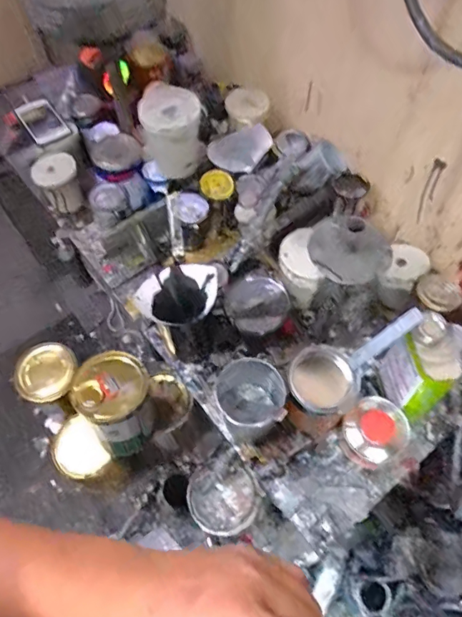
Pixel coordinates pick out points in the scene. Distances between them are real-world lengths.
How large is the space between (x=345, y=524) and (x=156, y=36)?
43.03 inches

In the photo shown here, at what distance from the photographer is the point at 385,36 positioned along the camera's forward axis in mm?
755

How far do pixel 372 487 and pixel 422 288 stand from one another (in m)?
0.351

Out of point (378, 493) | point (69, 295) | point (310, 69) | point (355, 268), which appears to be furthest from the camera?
point (69, 295)

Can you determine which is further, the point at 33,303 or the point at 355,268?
the point at 33,303

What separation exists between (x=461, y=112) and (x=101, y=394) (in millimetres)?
854

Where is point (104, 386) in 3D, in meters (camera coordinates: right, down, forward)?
(-0.279, 0.172, 1.031)

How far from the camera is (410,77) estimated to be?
29.48 inches

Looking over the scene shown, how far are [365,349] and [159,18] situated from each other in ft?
2.885

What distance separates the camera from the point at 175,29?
113.3 cm

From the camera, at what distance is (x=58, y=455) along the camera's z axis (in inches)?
44.21

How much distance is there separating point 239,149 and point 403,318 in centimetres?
54.2

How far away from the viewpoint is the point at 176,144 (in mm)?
917

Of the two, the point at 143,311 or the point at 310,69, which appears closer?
the point at 143,311

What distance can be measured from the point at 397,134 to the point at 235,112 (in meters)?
0.352

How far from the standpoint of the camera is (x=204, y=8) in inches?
46.16

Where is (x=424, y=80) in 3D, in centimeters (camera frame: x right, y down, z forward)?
(29.9, -35.2, 72.6)

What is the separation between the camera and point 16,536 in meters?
0.321

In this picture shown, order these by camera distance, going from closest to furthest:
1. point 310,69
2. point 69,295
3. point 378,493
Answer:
1. point 378,493
2. point 310,69
3. point 69,295

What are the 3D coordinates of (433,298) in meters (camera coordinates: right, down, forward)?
(0.356, -0.017, 0.825)

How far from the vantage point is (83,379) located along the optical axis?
1052mm

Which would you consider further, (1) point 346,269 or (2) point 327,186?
(2) point 327,186

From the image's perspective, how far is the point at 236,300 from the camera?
87.7cm
